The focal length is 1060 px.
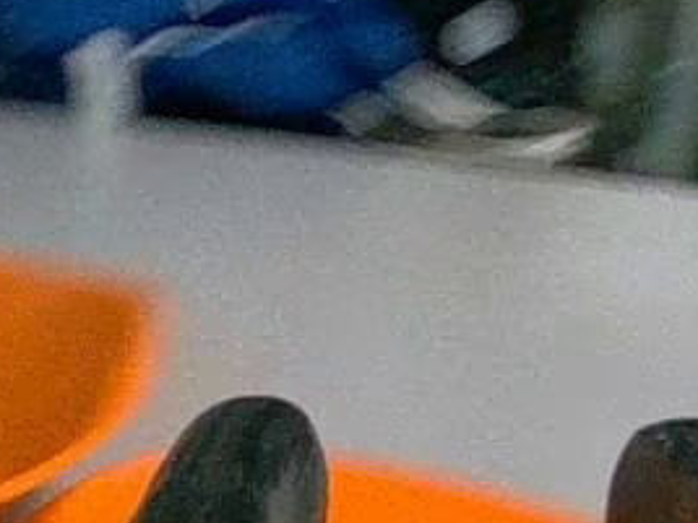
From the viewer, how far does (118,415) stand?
0.846 feet

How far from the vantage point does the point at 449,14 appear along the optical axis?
1054mm

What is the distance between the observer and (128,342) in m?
0.31

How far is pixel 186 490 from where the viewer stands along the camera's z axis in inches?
3.07

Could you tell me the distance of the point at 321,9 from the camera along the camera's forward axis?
0.85 metres

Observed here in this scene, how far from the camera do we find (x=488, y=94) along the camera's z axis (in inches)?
39.35
